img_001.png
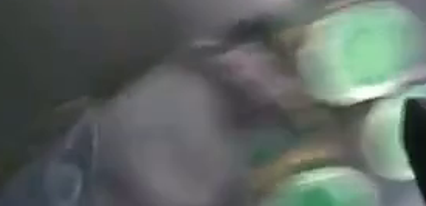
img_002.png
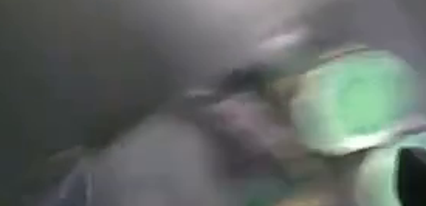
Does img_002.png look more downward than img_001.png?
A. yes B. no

B

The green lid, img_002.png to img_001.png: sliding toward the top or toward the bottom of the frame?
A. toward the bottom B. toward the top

B

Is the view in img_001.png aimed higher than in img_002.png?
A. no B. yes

A

